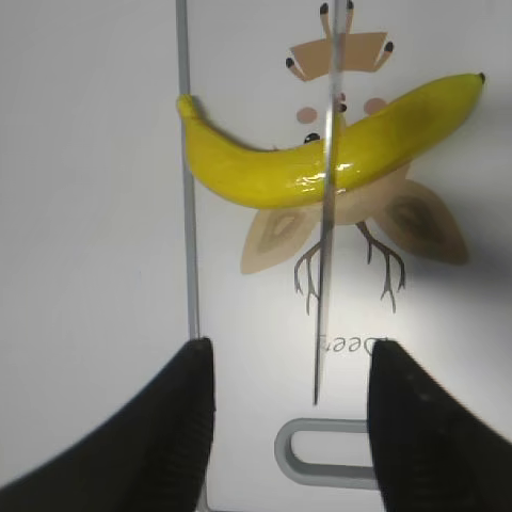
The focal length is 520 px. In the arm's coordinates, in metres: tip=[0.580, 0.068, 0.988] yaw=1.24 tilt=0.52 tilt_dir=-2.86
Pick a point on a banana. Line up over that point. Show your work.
Banana: at (254, 178)
Where the gripper would land: (392, 313)
Gap right in the picture ≈ -0.075 m
Gap up in the picture ≈ 0.079 m
Picture right, in the arm's axes = (cos(yaw), sin(yaw)) = (cos(1.24), sin(1.24)) = (0.325, 0.946)
Picture up, in the arm's axes = (-sin(yaw), cos(yaw)) = (-0.946, 0.325)
Move = gap right × picture right + gap up × picture up = -0.075 × (0.325, 0.946) + 0.079 × (-0.946, 0.325) = (-0.099, -0.045) m
New position = tip + move = (0.580, 0.068) + (-0.099, -0.045) = (0.481, 0.023) m
Length of the move = √((-0.099)² + (-0.045)²) = 0.109 m
Lined up before the move (within 0.02 m)? 0.109 ≥ 0.02, so no
